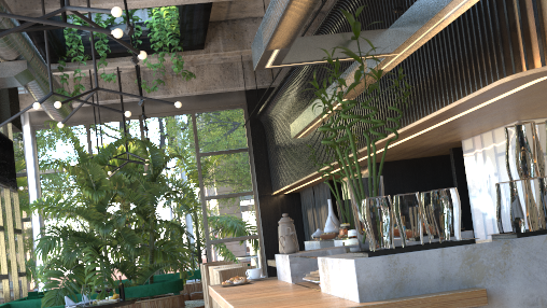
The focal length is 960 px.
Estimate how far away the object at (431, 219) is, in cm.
357.8
